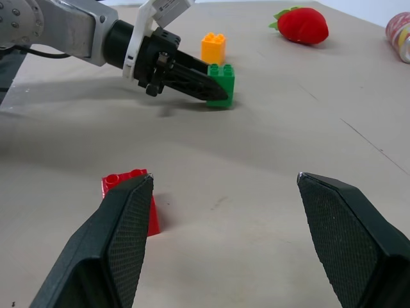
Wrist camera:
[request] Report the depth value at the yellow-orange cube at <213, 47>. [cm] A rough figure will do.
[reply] 37 centimeters.
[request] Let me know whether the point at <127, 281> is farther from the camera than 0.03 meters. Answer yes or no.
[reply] Yes.
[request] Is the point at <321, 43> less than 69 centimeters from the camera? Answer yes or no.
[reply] Yes.
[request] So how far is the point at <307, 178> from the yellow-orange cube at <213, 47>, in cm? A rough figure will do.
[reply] 32 centimeters.
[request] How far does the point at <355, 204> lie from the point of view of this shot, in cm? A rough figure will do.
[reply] 7 centimeters.
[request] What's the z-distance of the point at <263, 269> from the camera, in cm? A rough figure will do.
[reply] 16 centimeters.
